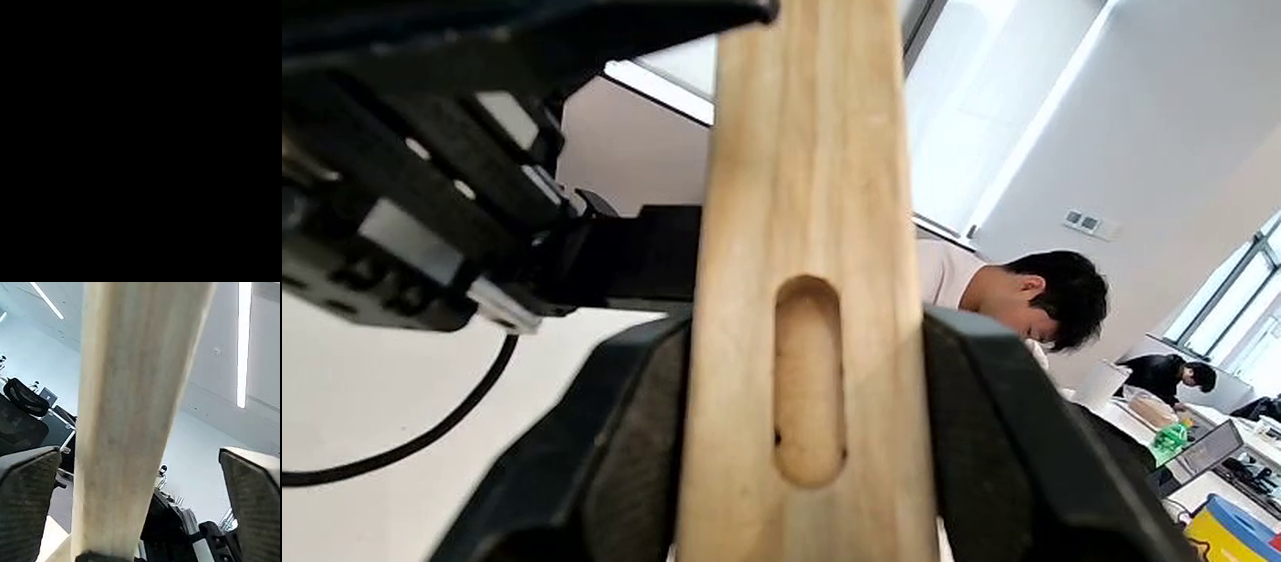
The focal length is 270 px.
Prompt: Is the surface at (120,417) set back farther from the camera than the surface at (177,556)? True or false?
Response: False.

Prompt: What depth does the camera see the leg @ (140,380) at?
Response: ~2.8in.

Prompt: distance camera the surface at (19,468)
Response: ~2.8in.

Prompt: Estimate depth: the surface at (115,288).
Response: ~2.4in.

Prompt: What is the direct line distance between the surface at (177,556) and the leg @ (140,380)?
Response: ~5.5in.

